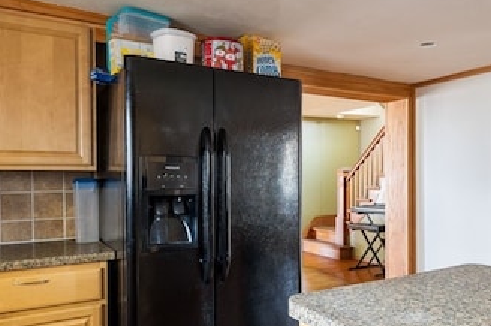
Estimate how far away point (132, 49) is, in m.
2.178
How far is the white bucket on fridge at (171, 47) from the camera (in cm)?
215.6
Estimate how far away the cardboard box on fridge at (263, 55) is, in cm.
245.7
